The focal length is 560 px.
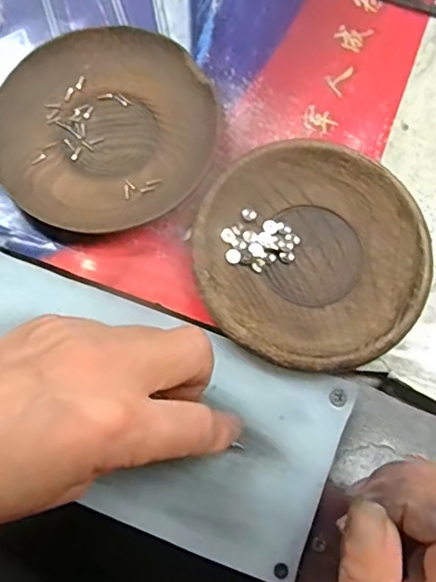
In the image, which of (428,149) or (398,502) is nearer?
(398,502)

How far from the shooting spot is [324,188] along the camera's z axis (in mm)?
283

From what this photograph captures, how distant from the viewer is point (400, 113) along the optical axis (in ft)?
0.977

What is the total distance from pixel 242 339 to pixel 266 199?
0.073 metres

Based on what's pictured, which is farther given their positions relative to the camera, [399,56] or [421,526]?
[399,56]

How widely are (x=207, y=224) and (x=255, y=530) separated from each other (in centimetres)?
14.3

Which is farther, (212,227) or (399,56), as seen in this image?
(399,56)

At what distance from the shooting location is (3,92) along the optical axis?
303mm

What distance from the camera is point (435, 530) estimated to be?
0.184m

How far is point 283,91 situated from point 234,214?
0.269ft

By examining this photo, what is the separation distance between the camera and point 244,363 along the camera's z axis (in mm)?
266

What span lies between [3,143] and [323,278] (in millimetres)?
179

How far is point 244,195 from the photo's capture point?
0.281 m

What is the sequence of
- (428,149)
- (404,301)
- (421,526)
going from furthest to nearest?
1. (428,149)
2. (404,301)
3. (421,526)

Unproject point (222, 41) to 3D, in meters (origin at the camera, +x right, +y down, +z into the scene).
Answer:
(0.003, -0.141, 0.317)

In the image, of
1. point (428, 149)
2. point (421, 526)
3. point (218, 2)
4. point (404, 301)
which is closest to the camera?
point (421, 526)

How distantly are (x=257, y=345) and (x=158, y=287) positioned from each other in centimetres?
6.0

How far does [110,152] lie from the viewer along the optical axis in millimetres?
303

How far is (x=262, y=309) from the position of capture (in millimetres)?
271

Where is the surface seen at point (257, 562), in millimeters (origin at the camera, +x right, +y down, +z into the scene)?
(18, 119, 247)

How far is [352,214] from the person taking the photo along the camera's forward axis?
0.921 feet

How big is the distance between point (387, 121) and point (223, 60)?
9.7 centimetres

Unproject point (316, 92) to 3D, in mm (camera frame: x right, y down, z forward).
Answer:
(54, -109, 305)
